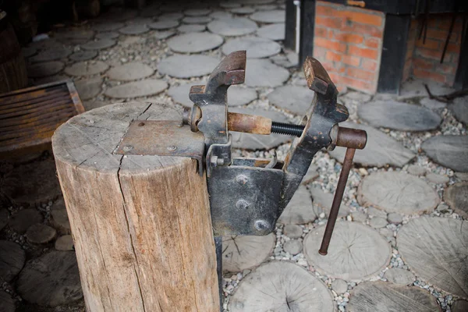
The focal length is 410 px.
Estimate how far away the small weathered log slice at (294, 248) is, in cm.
223.8
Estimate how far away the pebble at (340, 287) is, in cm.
199.4
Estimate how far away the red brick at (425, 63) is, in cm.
387.9
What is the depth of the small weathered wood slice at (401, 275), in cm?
203.3
